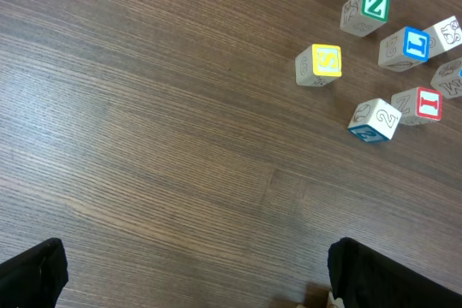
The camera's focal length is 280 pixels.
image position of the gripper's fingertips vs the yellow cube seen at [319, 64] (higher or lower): Lower.
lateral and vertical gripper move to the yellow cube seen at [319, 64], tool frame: 10.7 centimetres to the right and 3.5 centimetres up.
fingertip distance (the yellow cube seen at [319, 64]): 22.4 centimetres.
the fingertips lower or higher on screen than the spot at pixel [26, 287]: Higher.
